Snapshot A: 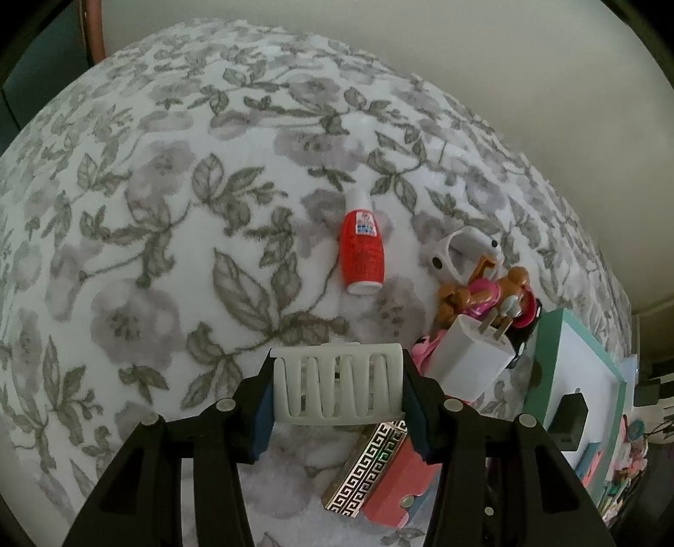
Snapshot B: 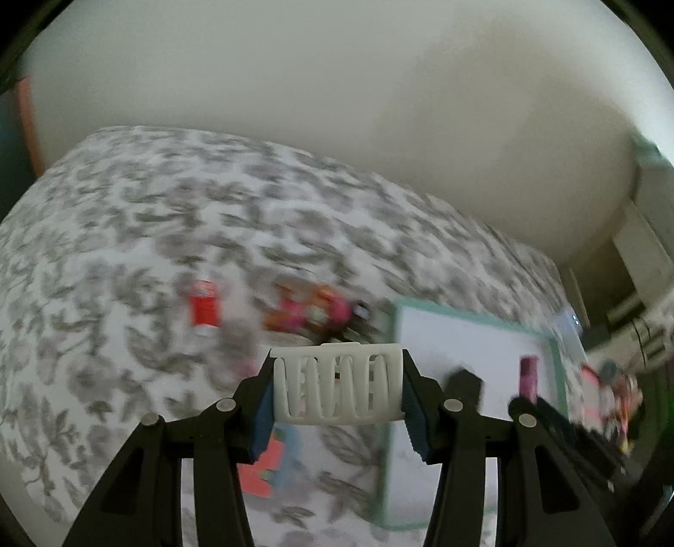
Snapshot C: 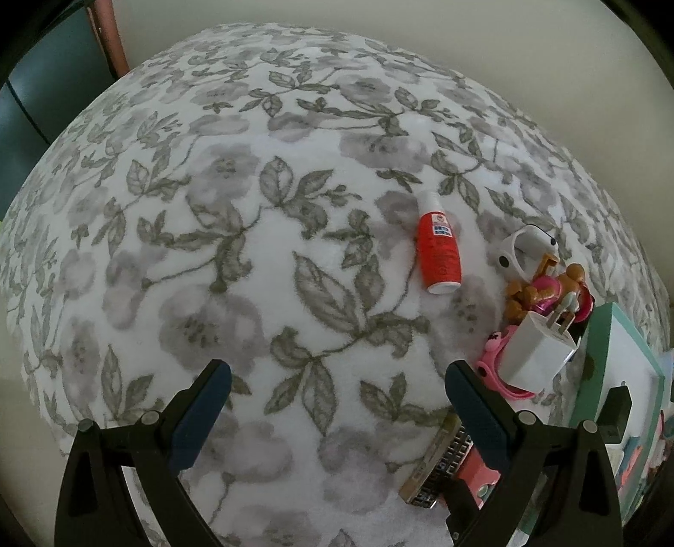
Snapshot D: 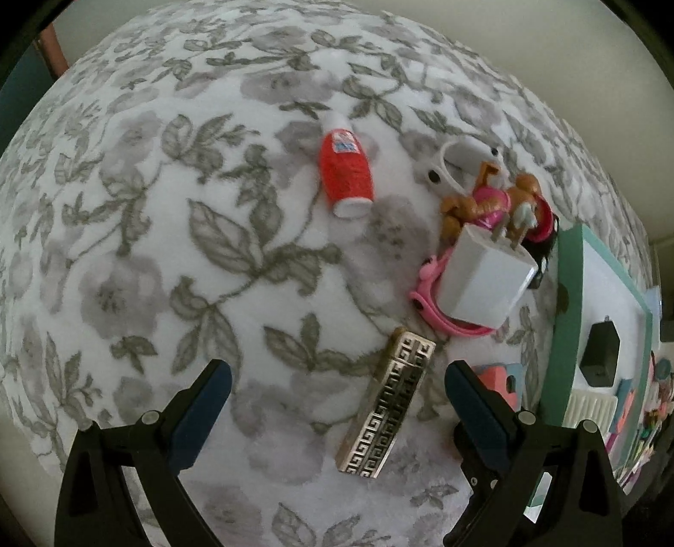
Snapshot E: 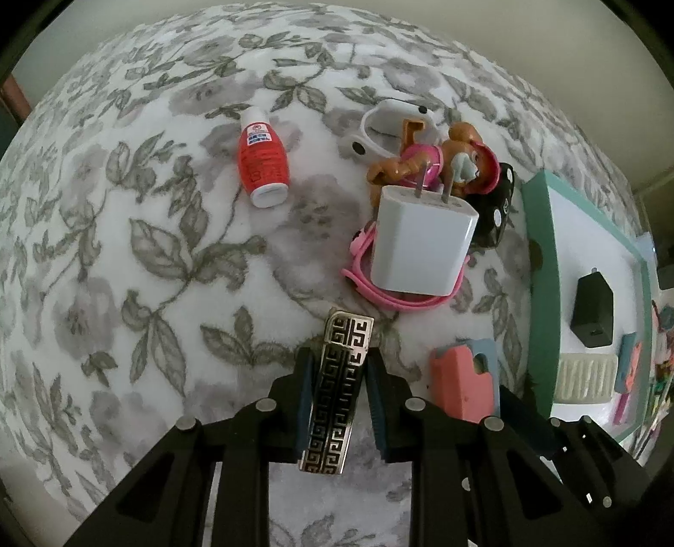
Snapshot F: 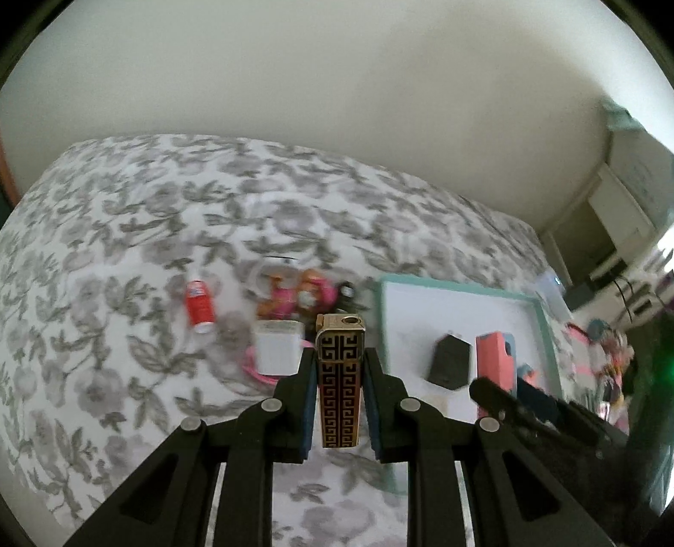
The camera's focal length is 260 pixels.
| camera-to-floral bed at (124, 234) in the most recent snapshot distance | 270 mm |
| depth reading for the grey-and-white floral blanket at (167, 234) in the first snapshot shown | 148 mm |
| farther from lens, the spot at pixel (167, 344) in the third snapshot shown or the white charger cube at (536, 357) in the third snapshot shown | The spot at pixel (167, 344) in the third snapshot shown |
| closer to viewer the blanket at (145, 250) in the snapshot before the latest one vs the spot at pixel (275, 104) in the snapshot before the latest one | The blanket at (145, 250) in the snapshot before the latest one |
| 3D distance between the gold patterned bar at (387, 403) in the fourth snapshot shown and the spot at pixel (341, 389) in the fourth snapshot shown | 25 mm |
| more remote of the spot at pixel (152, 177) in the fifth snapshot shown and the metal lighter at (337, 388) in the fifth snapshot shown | The spot at pixel (152, 177) in the fifth snapshot shown |
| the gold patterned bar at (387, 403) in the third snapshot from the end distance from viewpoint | 111 mm |
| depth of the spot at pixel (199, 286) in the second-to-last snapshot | 123 mm |
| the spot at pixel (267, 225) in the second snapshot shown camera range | 319 mm |
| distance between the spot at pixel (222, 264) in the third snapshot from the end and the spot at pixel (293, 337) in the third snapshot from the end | 53 mm |
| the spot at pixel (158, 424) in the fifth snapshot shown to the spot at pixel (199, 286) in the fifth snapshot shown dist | 82 mm |
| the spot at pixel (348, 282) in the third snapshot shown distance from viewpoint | 161 mm |
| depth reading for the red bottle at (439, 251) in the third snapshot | 153 mm |
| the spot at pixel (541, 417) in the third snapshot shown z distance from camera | 136 mm |
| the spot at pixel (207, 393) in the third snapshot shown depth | 82 mm |
